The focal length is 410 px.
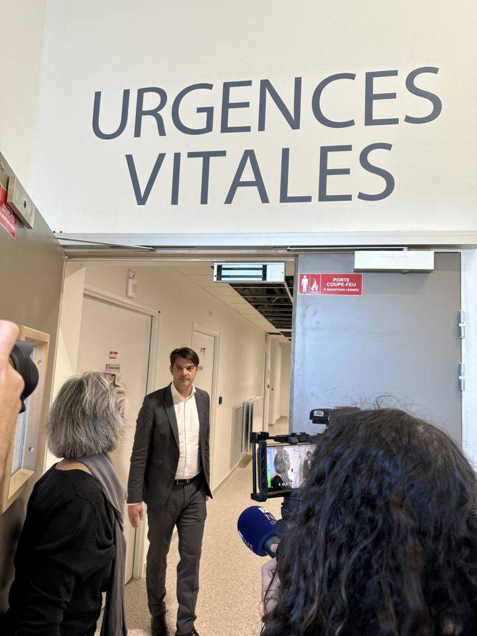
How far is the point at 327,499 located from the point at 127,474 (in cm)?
266

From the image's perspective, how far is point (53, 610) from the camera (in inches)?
43.1

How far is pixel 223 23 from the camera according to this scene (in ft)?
5.91

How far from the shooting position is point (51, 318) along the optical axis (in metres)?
1.60

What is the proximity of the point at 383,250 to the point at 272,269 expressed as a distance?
0.44 m

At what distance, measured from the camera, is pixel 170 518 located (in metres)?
2.46

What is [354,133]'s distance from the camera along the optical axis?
5.38 feet

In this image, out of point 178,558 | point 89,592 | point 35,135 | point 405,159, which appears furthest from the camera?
point 178,558

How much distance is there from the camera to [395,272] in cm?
156

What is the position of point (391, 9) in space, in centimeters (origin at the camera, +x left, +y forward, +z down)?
(-62, 165, -125)

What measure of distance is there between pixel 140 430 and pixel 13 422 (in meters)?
2.02

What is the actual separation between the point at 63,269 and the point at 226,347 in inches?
149

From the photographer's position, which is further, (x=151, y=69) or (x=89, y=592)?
(x=151, y=69)

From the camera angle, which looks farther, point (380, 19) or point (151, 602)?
point (151, 602)

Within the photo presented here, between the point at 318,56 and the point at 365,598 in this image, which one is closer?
the point at 365,598

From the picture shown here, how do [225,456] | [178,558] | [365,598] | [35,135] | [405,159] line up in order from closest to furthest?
[365,598]
[405,159]
[35,135]
[178,558]
[225,456]

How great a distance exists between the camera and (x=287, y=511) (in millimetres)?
1148

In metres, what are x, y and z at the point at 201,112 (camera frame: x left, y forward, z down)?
(0.16, 1.78, -0.89)

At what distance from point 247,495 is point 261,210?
433cm

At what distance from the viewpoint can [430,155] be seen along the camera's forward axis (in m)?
1.58

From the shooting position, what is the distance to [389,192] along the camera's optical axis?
1591 mm

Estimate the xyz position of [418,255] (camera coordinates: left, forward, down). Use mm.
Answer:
(-667, 1518, -232)

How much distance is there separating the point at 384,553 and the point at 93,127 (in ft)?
6.42
